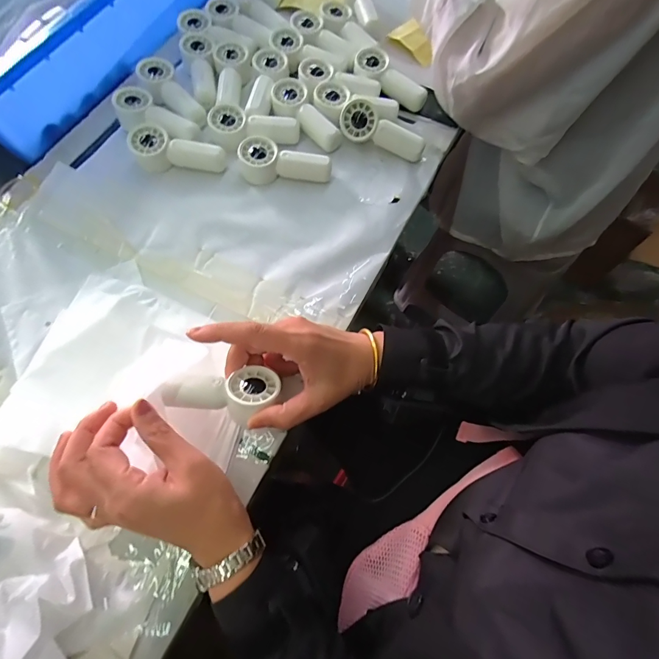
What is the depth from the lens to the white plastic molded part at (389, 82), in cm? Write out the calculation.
Edge pixels: (356, 53), (425, 102)
Real size across the line of sight ≈ 11.5 cm
Apparent size = sqrt((425 - 356)^2 + (102 - 53)^2) = 85 px
Focal length ≈ 380 px
Distance from the camera = focal length * real size / apparent size = 380 * 11.5 / 85 = 51.4 cm
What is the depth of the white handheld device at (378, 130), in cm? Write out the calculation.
Edge pixels: (340, 113), (425, 144)
Real size across the line of sight ≈ 11.4 cm
Apparent size = sqrt((425 - 340)^2 + (144 - 113)^2) = 90 px
Distance from the camera = focal length * real size / apparent size = 380 * 11.4 / 90 = 48.1 cm
